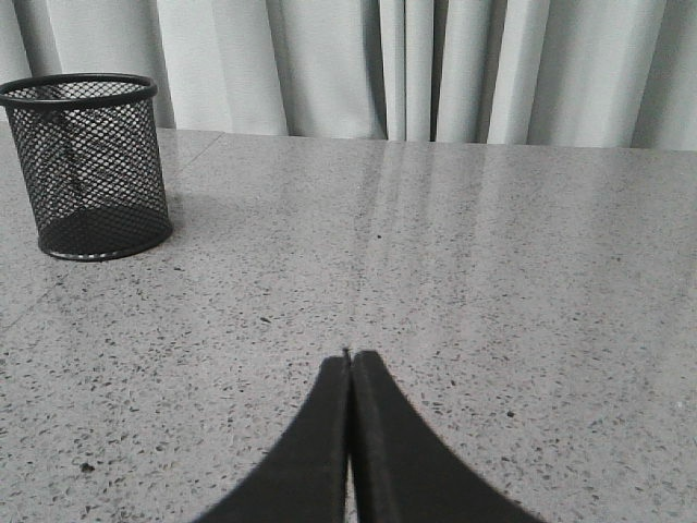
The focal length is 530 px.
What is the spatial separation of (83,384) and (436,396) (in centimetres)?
14.9

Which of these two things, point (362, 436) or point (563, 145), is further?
point (563, 145)

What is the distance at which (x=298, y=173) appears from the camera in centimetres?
47.8

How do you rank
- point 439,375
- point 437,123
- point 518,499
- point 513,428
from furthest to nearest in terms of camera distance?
1. point 437,123
2. point 439,375
3. point 513,428
4. point 518,499

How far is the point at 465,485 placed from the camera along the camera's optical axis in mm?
67

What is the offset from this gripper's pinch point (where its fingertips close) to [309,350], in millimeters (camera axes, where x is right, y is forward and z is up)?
(-21, 133, -15)

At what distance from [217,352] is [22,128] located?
164 millimetres

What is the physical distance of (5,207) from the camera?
38.8 centimetres

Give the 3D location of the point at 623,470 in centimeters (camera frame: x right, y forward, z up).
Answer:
(9.8, 19.4, -7.9)

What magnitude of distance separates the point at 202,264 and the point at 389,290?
115mm

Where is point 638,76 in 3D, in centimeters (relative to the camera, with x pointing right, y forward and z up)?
(29.3, 55.1, 17.7)

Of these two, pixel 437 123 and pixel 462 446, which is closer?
pixel 462 446

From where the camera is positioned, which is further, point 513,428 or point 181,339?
point 181,339

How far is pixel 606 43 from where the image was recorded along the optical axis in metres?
0.55

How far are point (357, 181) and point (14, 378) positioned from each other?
0.990 ft

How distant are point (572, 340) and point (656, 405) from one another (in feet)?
0.16

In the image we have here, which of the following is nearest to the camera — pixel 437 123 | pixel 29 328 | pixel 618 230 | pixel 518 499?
pixel 518 499

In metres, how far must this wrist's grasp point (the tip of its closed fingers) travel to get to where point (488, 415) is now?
0.12

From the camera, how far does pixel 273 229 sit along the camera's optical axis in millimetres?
370

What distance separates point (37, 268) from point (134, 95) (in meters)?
0.12

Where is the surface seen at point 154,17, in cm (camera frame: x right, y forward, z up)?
(-22.0, 59.5, 25.7)

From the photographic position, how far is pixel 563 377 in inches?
9.38

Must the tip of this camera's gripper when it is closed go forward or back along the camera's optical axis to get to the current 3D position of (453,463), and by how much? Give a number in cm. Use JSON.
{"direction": "back", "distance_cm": 4.4}

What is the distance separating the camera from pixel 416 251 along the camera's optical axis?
1.136ft

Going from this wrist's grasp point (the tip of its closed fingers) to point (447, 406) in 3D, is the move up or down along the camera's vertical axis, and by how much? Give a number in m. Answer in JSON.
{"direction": "down", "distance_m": 0.032}

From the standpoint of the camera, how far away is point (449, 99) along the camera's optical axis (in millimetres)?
577

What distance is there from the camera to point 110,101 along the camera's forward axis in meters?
0.29
